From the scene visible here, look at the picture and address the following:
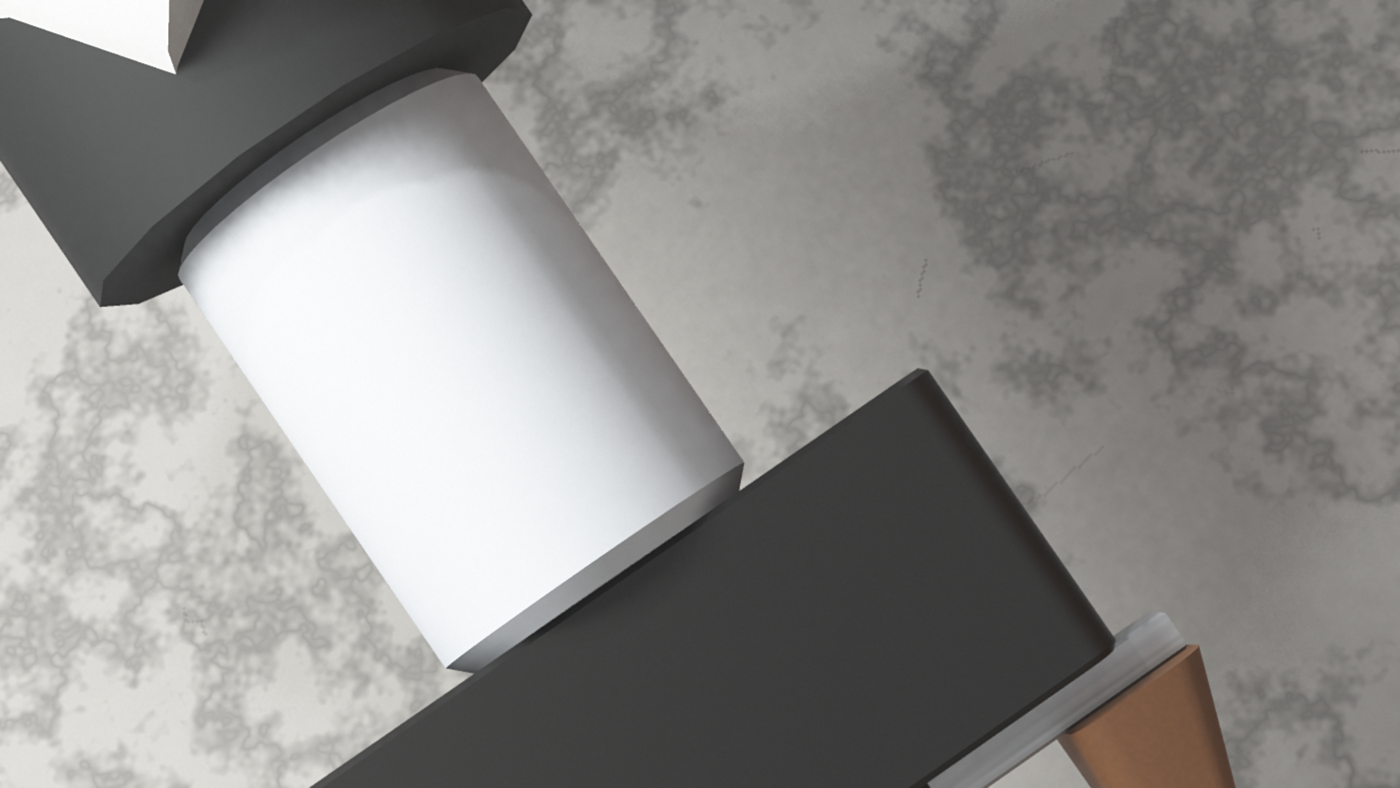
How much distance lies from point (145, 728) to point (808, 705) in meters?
0.207

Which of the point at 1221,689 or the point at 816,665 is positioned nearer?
the point at 816,665

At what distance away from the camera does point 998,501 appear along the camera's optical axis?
425 millimetres

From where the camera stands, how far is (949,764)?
422mm

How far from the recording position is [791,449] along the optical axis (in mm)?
589

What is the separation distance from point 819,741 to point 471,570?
5.0 centimetres

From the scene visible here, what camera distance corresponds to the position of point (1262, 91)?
59.5cm

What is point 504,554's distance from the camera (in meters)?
0.417

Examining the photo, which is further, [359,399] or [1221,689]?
[1221,689]

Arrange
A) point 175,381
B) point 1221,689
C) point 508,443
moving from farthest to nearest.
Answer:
point 175,381
point 1221,689
point 508,443

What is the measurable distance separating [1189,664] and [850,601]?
45mm

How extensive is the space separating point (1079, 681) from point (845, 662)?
0.034m

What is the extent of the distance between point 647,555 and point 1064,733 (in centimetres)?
6.1

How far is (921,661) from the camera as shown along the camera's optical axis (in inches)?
16.63

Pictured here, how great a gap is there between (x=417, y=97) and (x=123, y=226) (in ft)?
0.136

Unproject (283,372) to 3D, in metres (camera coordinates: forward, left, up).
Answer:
(0.426, 0.054, 0.003)

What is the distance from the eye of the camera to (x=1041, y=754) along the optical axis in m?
0.565

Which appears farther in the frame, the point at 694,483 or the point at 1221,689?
the point at 1221,689

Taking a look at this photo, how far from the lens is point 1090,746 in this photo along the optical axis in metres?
0.426

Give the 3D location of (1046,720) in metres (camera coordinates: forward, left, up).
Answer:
(0.433, -0.046, -0.043)

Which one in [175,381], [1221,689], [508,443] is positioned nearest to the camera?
[508,443]

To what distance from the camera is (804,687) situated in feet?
1.384

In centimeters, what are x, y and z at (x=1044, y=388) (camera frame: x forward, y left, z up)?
(58.5, -6.2, 0.1)
